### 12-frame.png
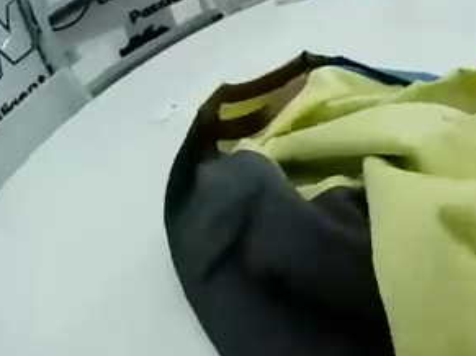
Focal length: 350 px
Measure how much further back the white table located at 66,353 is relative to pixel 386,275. 103 millimetres.
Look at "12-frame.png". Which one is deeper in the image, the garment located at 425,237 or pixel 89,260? Pixel 89,260.
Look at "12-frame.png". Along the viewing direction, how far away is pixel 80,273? 258 millimetres.
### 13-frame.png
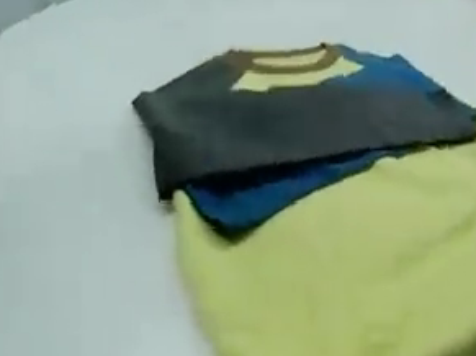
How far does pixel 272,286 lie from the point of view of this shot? 177 millimetres.
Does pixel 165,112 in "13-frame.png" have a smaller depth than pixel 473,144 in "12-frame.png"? No.
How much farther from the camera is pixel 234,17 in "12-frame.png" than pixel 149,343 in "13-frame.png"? 883 millimetres.
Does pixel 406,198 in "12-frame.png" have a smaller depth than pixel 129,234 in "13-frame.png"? Yes.
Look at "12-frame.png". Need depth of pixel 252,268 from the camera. 149 millimetres.
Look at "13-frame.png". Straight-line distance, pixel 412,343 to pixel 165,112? 252 millimetres.
